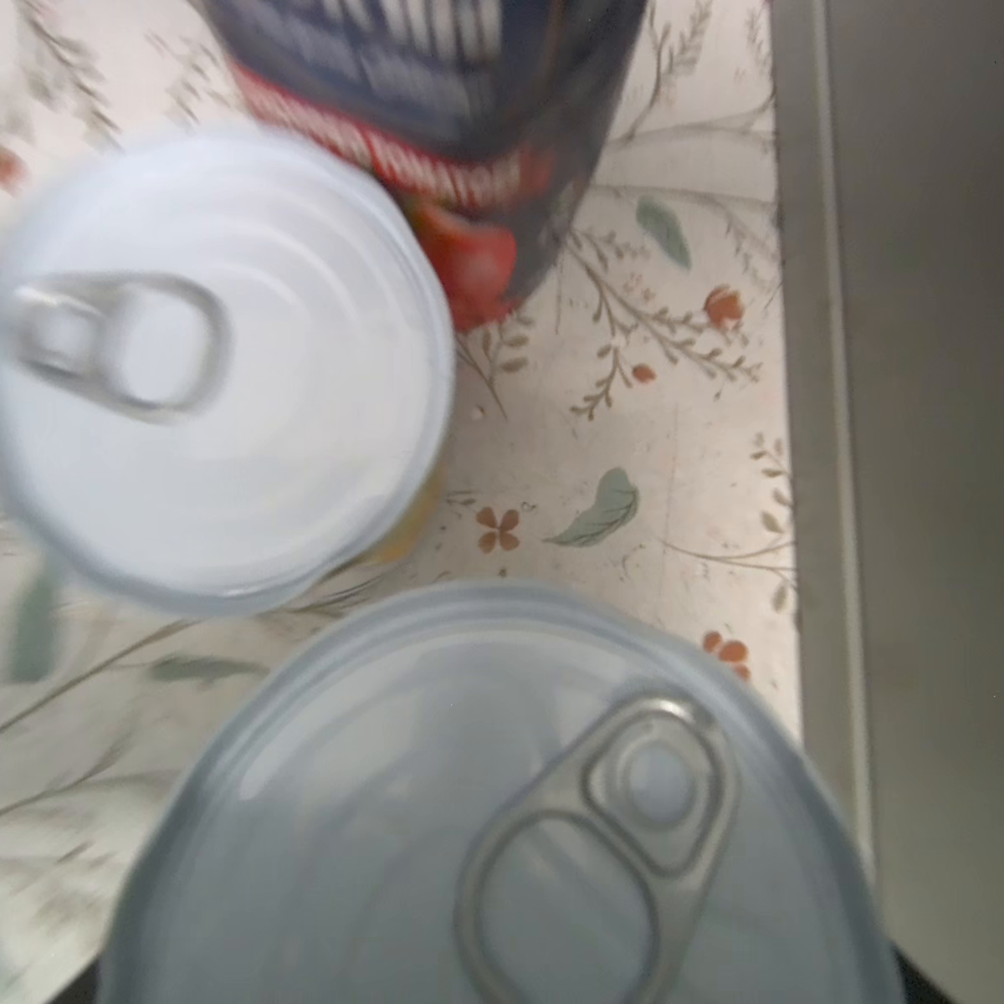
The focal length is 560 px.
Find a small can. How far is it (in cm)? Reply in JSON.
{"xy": [209, 388], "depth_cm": 9.0}
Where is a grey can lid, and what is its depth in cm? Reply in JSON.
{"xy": [454, 810], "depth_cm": 6.8}
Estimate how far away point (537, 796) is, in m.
0.069
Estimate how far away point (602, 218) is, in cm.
16.2
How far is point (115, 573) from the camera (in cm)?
8.6
